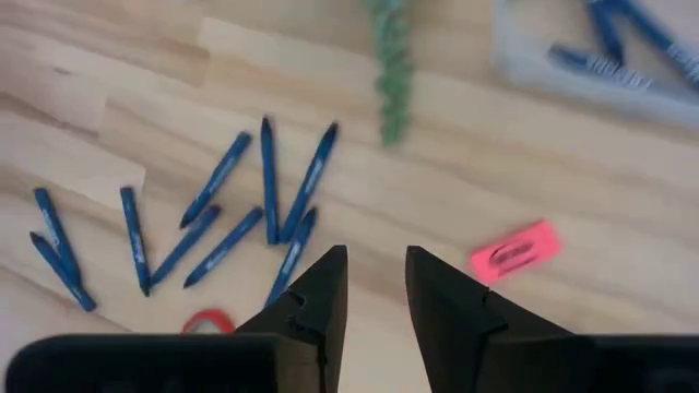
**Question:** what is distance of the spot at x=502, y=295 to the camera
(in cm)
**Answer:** 21.3 centimeters, roughly.

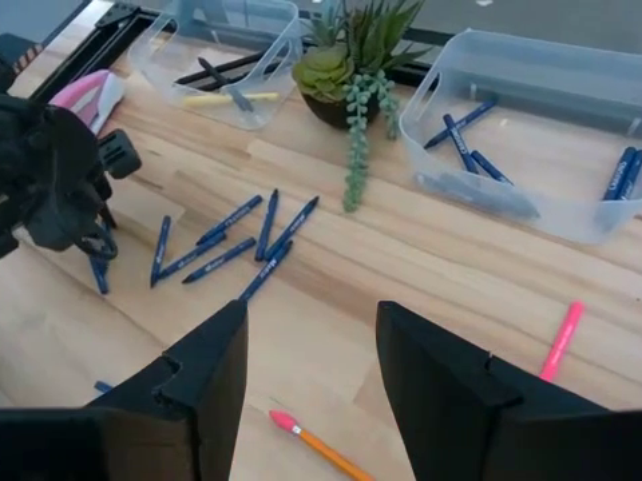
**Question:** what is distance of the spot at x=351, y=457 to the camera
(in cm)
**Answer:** 34.1 centimeters, roughly.

